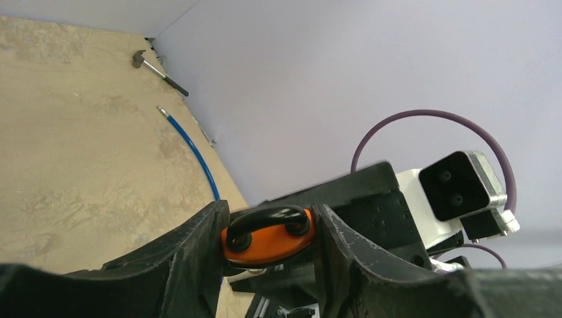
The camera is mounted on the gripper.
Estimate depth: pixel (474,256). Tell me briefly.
28.5 inches from the camera.

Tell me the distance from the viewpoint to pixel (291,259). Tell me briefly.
Close to 5.0 inches.

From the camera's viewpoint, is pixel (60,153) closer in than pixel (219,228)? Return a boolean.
False

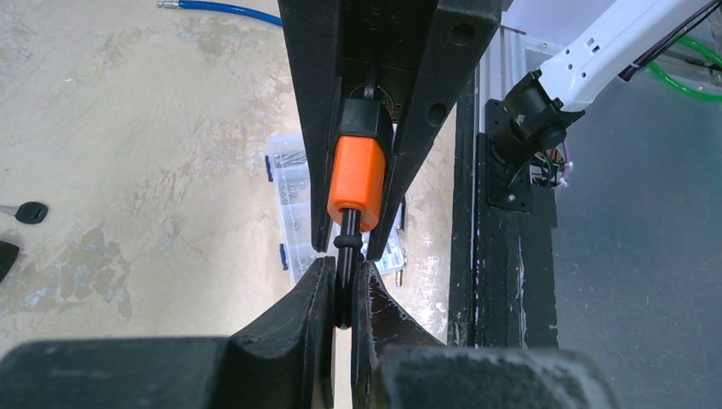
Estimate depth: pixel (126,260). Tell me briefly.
16.6 inches from the camera.

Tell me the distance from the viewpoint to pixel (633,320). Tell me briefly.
Close to 19.8 inches.

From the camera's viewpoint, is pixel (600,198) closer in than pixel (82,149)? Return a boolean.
False

